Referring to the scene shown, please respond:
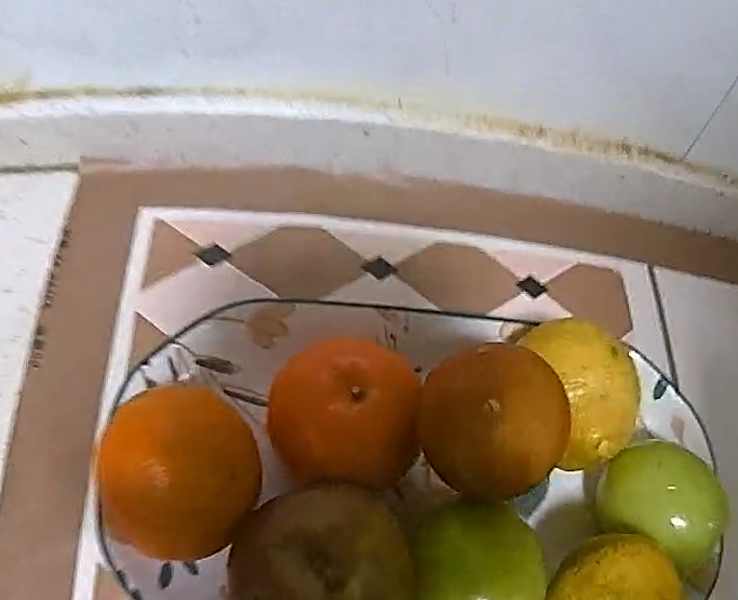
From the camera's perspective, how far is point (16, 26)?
27.7cm

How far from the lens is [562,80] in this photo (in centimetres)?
32.8

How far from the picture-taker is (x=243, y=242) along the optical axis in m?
0.34

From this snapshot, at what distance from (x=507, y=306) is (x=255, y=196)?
0.14m

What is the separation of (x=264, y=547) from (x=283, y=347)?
0.11 m

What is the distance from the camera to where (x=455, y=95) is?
340 millimetres

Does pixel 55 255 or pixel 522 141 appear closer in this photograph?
pixel 55 255

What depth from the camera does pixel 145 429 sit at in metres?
0.21

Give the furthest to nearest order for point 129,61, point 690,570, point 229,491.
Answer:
point 129,61, point 690,570, point 229,491

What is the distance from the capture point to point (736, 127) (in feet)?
1.12

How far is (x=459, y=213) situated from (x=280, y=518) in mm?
217

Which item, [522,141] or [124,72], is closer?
[124,72]

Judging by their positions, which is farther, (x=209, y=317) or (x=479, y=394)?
(x=209, y=317)

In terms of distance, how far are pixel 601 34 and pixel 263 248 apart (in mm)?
206

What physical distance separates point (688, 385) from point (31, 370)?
343 mm

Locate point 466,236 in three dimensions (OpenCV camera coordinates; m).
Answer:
(0.054, -0.036, 0.362)

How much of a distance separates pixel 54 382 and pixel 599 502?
0.25 m

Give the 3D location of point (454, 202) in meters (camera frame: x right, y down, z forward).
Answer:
(0.049, -0.056, 0.373)

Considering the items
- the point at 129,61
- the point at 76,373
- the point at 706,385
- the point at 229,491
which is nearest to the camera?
the point at 229,491

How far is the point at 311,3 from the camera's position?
0.29 meters

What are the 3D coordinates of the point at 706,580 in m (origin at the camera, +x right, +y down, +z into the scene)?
(0.159, 0.115, 0.255)

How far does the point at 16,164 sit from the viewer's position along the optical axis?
1.120ft

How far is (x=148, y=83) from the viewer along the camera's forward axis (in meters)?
0.32
